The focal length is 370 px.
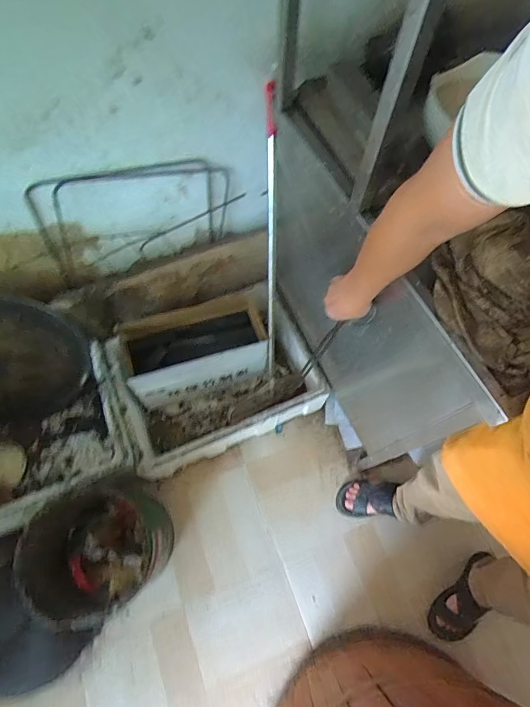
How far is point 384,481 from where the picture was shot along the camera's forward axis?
45.98 inches

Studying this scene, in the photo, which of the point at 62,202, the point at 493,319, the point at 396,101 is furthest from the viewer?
the point at 62,202

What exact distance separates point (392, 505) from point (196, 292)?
900mm

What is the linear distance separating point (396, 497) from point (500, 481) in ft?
1.994

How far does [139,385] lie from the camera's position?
110.0cm

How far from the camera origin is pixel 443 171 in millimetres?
335

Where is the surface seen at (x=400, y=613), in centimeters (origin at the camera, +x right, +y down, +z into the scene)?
(39.5, 75.7, 109.0)

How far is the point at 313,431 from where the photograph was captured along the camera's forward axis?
1.285 metres

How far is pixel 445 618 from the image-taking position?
1025mm

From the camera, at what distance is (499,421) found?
49.2 cm

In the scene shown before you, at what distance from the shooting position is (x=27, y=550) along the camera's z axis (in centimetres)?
93.8

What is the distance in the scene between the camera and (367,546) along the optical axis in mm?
1154

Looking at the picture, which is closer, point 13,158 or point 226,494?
point 13,158

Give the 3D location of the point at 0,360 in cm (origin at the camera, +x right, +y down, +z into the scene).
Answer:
(-75.8, 1.9, 107.3)

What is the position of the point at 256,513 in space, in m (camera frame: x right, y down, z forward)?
(-0.027, 0.513, 1.200)

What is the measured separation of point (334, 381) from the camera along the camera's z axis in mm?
1135

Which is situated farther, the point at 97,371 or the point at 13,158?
the point at 97,371

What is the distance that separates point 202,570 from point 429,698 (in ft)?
2.235

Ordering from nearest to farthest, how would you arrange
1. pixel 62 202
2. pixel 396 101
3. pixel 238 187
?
pixel 396 101 → pixel 62 202 → pixel 238 187

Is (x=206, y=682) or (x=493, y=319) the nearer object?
(x=493, y=319)

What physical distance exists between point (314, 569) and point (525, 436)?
2.867 feet

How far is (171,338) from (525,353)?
0.972 m

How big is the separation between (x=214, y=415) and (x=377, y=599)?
29.20 inches
